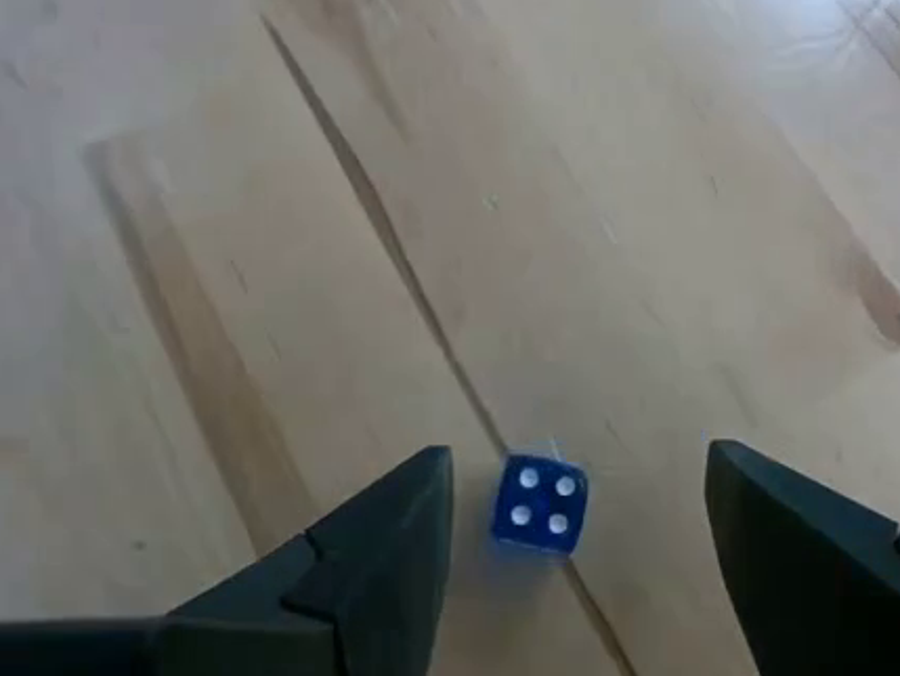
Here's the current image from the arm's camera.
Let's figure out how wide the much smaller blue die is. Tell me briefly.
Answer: That'd be about 1.4 centimeters.
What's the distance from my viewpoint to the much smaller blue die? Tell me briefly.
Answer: Around 10.8 centimeters.
